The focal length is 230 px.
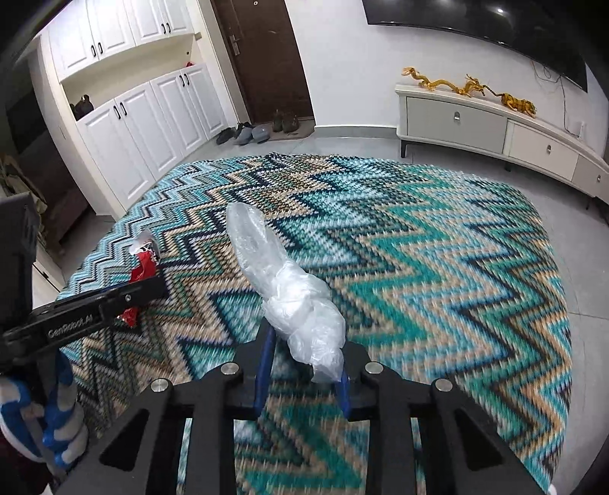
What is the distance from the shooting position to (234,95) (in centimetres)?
185.6

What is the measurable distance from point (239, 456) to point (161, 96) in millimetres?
2223

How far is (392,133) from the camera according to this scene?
128.5cm

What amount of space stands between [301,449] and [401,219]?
173 millimetres

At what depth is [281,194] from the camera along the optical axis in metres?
0.23

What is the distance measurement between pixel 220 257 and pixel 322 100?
1600 millimetres

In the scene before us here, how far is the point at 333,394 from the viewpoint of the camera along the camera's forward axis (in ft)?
0.35

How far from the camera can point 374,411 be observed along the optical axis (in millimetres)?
63

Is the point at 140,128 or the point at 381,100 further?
the point at 140,128

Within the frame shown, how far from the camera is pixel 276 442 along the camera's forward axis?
0.09m

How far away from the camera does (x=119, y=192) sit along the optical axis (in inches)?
50.40

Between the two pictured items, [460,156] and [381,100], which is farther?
[381,100]

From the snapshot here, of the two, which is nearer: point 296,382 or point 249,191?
point 296,382

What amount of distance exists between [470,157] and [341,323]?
1.54 metres

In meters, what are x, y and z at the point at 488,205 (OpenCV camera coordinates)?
(0.178, -0.057, 0.165)

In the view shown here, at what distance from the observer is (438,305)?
122mm

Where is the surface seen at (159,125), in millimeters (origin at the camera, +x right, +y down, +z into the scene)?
(-1152, -1141, 1405)
